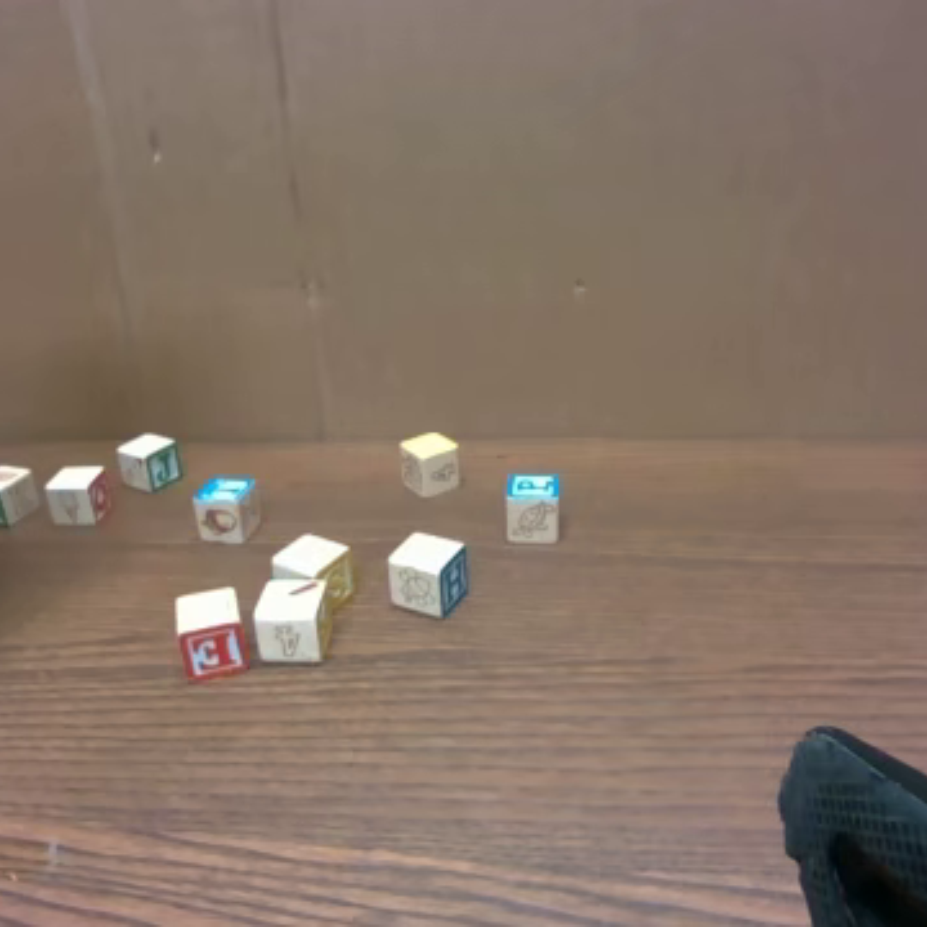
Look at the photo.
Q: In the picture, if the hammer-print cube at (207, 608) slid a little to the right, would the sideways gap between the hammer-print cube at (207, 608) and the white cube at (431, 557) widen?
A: no
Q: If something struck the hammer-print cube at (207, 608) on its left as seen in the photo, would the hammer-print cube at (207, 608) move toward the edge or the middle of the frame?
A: the middle
